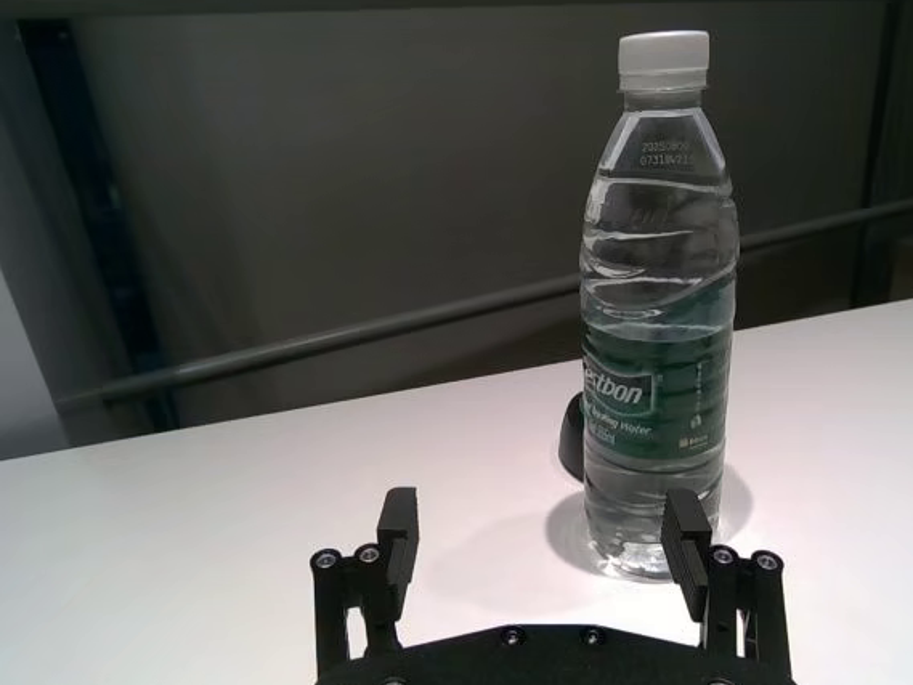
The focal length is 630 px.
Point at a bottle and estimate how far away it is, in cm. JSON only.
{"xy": [661, 220], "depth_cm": 22.6}
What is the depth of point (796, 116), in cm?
112.5
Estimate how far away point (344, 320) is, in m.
0.91
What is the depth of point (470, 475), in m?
0.37
